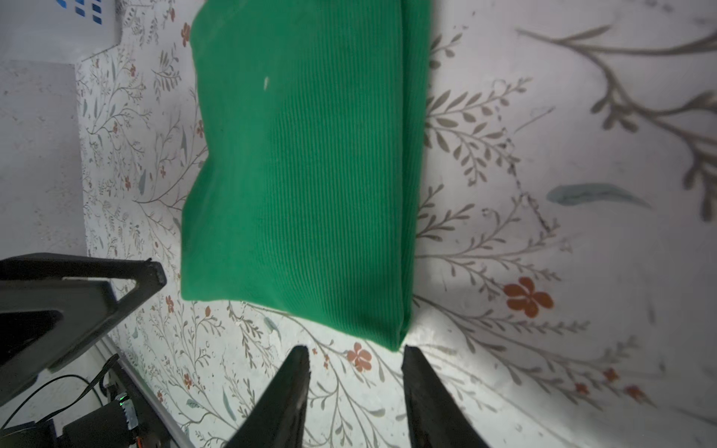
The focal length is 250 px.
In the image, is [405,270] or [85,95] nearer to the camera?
[405,270]

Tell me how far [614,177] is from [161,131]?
1.107 ft

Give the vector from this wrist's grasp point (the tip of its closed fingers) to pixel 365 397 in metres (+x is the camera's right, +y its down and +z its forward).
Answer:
(0.006, 0.042, 0.043)

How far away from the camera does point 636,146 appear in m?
0.076

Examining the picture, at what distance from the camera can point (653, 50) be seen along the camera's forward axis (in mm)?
73

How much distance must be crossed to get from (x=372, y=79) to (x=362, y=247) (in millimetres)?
63

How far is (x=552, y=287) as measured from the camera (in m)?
0.090

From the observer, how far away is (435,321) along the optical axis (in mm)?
113

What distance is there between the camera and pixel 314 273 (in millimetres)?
110

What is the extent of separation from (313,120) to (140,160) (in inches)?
11.79

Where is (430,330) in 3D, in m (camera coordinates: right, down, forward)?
(0.034, 0.048, 0.115)

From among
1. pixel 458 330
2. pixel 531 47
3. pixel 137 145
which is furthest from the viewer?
pixel 137 145

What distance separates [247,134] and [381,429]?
15.9 cm

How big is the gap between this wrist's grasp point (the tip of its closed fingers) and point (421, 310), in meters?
0.040

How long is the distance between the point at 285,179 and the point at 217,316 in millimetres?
173

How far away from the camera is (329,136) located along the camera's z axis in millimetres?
103

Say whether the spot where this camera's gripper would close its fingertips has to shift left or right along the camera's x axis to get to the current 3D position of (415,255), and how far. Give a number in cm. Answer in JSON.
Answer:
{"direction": "right", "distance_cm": 2.9}

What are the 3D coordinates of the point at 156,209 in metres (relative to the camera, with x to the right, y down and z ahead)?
(-0.221, -0.009, 0.275)

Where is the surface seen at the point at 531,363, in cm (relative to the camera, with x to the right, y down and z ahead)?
(6.6, 5.2, 9.4)

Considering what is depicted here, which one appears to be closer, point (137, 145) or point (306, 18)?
point (306, 18)

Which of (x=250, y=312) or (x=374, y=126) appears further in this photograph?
(x=250, y=312)

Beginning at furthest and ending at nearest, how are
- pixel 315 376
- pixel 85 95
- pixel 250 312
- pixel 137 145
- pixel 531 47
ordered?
1. pixel 85 95
2. pixel 137 145
3. pixel 250 312
4. pixel 315 376
5. pixel 531 47

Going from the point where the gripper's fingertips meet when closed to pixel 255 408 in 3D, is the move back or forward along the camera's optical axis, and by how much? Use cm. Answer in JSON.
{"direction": "back", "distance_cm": 2.9}

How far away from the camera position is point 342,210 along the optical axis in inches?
4.16

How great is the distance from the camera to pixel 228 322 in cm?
20.9

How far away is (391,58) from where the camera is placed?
97mm

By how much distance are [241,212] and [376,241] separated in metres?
0.069
